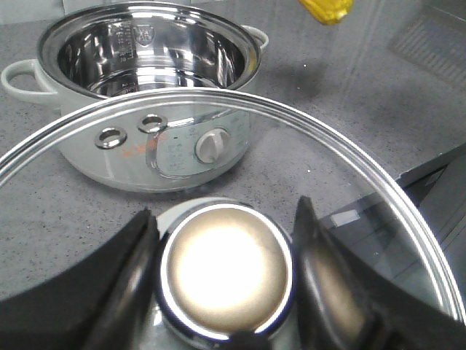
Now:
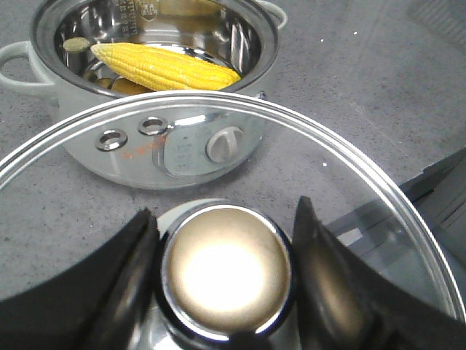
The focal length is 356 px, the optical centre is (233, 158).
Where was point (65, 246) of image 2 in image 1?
[62, 245]
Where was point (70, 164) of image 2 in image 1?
[69, 173]
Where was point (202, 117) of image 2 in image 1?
[190, 118]
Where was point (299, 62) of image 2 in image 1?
[284, 84]
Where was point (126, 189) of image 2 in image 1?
[121, 195]
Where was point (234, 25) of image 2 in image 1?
[219, 50]
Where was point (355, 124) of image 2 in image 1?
hidden
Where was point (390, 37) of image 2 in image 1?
[368, 62]
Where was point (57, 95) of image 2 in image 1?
[59, 104]
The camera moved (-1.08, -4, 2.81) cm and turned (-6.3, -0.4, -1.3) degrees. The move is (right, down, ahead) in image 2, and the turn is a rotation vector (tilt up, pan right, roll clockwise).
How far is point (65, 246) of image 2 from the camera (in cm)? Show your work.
Match in image 1: (62, 245)
Lens distortion: small
Without the rotation = (62, 245) rotated by (6.3, 0.4, 1.3) degrees = (67, 200)
Disparity in y = 200 - 246 = -46 px
Pixels from centre = 200 - 158 = 42 px
Depth = (focal length * move down - pixels from centre * move ahead) / disparity = (356 * (-4) - 42 * 2.81) / (-46) = (-1424 - 118.02) / (-46) = -1542.02 / (-46) = 33.5 cm
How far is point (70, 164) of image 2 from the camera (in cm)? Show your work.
Match in image 1: (69, 173)
Lens distortion: small
Without the rotation = (69, 173) rotated by (6.3, 0.4, 1.3) degrees = (72, 130)
Disparity in y = 130 - 164 = -34 px
Pixels from centre = 130 - 158 = -28 px
Depth = (focal length * move down - pixels from centre * move ahead) / disparity = (356 * (-4) - (-28) * 2.81) / (-34) = (-1424 - (-78.68)) / (-34) = -1345.32 / (-34) = 39.6 cm
